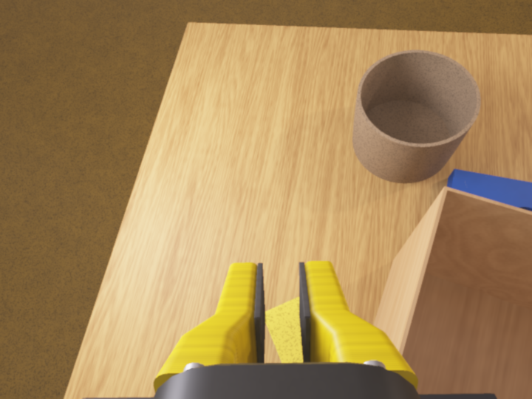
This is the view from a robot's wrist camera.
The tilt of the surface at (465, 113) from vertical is 1 deg.
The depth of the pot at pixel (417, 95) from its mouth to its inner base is 8cm.
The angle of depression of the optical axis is 66 deg.
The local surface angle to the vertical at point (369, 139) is 0 deg.
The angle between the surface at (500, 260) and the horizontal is 90 deg.
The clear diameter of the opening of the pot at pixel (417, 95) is 12cm.
